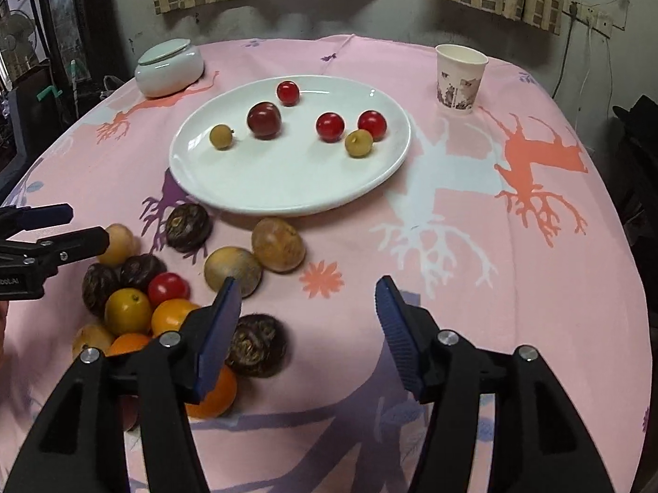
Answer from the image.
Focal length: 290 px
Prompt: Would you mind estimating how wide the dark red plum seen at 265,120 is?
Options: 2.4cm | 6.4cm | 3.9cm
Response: 3.9cm

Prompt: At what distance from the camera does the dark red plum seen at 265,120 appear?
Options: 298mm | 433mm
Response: 298mm

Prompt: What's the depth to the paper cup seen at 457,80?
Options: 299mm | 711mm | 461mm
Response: 299mm

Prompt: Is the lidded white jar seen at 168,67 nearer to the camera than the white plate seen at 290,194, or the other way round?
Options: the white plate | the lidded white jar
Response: the white plate

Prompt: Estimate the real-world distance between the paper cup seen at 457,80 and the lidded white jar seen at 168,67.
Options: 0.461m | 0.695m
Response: 0.461m

